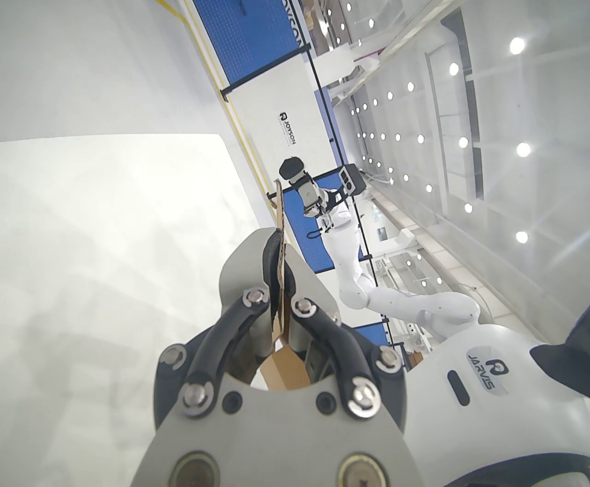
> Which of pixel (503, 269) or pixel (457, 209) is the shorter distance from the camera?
pixel (503, 269)
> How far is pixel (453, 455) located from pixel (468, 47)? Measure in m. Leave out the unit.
5.28
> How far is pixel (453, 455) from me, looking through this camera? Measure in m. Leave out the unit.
0.35
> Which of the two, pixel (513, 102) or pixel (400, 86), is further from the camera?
pixel (400, 86)
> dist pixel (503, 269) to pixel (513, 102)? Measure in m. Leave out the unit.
2.86
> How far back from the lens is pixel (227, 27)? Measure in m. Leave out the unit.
2.33
